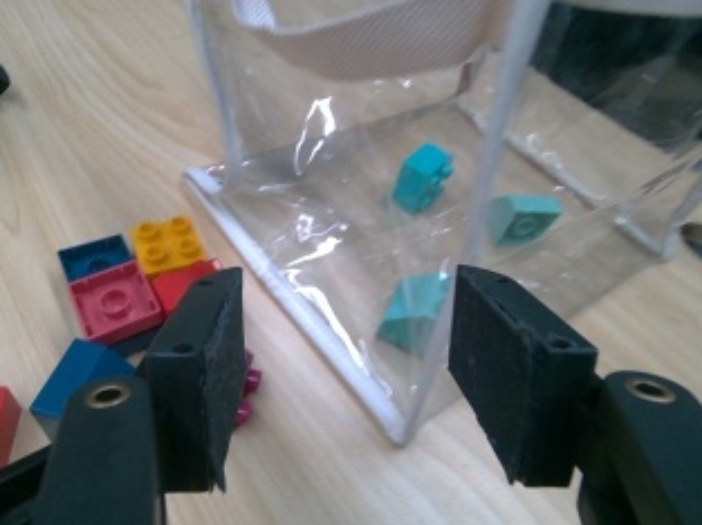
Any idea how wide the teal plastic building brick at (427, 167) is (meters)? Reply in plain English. Width-wise, the teal plastic building brick at (427, 167) comes in at 0.029 m.
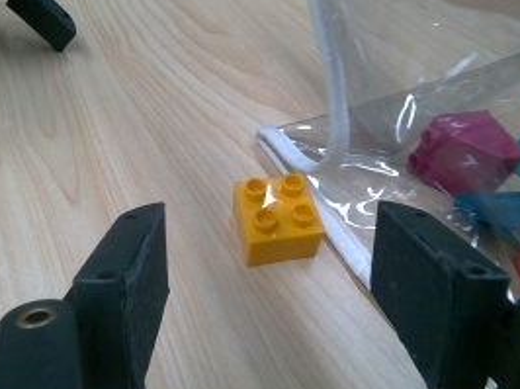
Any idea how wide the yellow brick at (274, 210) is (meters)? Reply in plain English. Width-wise, the yellow brick at (274, 210) comes in at 0.034 m.
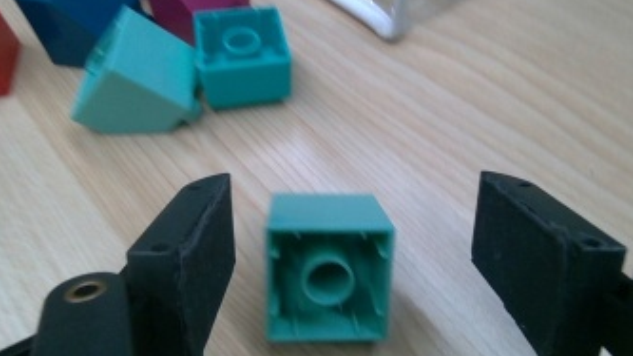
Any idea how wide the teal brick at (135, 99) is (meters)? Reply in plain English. Width-wise, the teal brick at (135, 99) comes in at 0.045 m.
